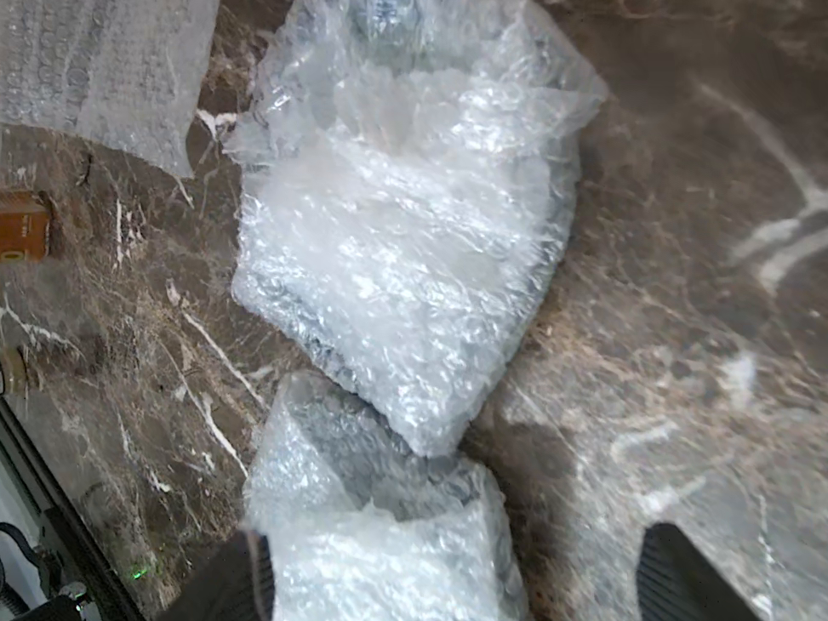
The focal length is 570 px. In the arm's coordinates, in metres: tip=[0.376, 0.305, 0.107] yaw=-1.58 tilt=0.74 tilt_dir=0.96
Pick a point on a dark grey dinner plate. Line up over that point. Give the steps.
Dark grey dinner plate: pixel (392, 0)
Where the gripper would land: (649, 394)
Gap right in the picture ≈ -0.081 m
Gap up in the picture ≈ 0.116 m
Picture right, in the arm's axes = (cos(yaw), sin(yaw)) = (cos(-1.58), sin(-1.58)) = (-0.009, -1.000)
Picture up, in the arm's axes = (-sin(yaw), cos(yaw)) = (1.000, -0.009)
Move = gap right × picture right + gap up × picture up = -0.081 × (-0.009, -1.000) + 0.116 × (1.000, -0.009) = (0.117, 0.080) m
Target = tip + move = (0.376, 0.305) + (0.117, 0.080) = (0.493, 0.385) m
Length of the move = √(0.117² + 0.080²) = 0.142 m
Lined up to begin with (within 0.02 m)? 0.142 ≥ 0.02, so no
